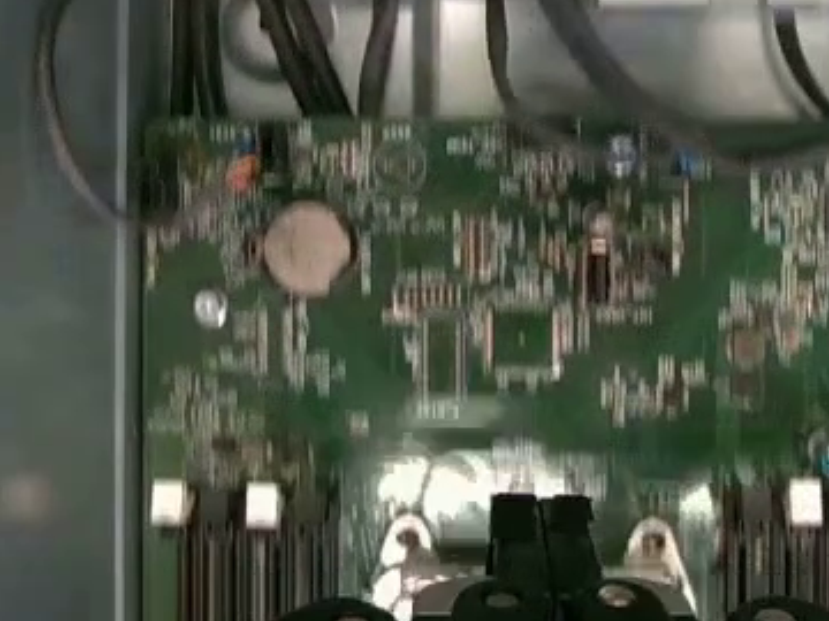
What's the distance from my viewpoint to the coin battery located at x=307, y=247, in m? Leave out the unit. 0.206
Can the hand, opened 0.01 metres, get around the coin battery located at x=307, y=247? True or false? False
